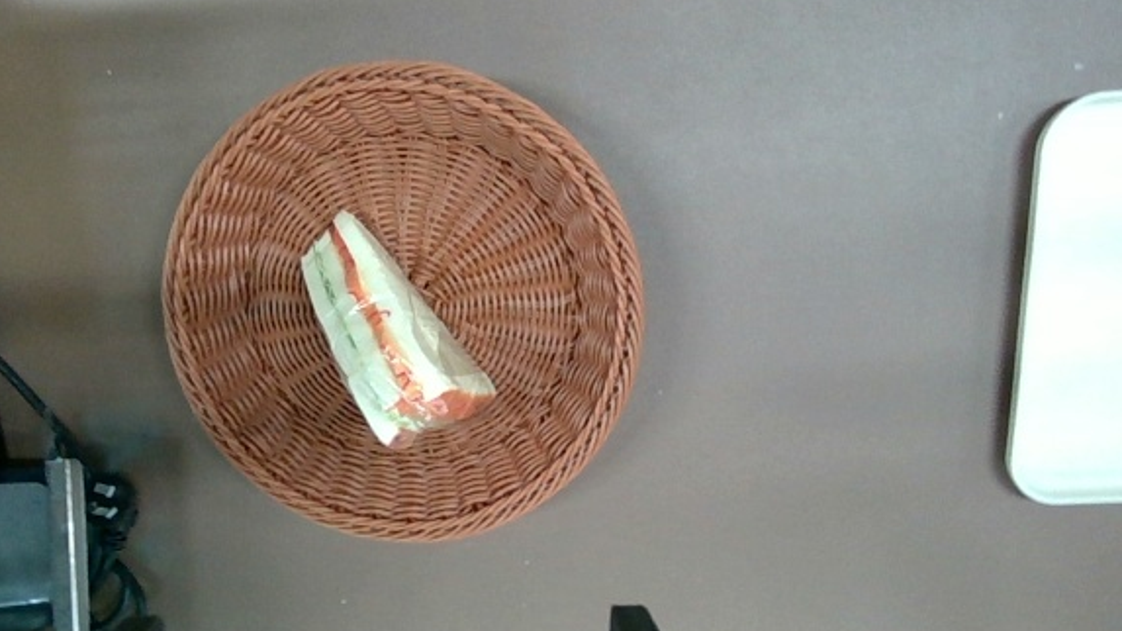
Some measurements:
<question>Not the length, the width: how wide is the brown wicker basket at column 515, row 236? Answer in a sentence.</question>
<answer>It measures about 28.9 cm.</answer>
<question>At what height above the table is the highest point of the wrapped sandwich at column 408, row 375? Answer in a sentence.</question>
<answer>It reaches 12.5 cm.</answer>
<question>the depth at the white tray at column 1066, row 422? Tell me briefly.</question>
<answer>50.0 cm from the camera.</answer>
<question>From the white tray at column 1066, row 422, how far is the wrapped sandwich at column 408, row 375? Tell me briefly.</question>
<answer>Straight line: 43.6 cm.</answer>
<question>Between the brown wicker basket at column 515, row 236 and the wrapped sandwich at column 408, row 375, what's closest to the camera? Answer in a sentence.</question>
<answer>That's the wrapped sandwich.</answer>
